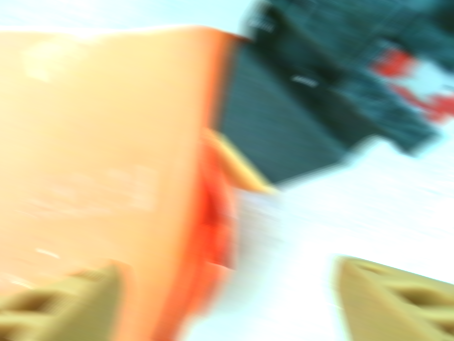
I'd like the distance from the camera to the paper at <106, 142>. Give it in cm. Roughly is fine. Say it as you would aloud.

thirteen centimetres

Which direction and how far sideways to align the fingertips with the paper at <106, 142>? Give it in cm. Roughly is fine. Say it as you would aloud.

left by six centimetres

